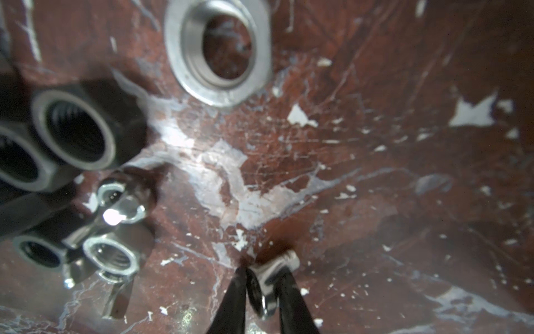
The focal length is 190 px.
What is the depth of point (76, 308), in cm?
13.4
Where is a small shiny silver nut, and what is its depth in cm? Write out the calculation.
Location: (188, 15)
Edges: (167, 53), (271, 53)
Size in pixels = 271 - 167 = 104 px
Actual size ≈ 2.4 cm
Distance from the camera = focal length × actual size / size in pixels = 190 × 2.4 / 104 = 4.4 cm
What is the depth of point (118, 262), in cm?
8.7
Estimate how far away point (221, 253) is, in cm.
9.5
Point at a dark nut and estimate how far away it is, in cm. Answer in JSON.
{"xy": [88, 142], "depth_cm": 6.0}
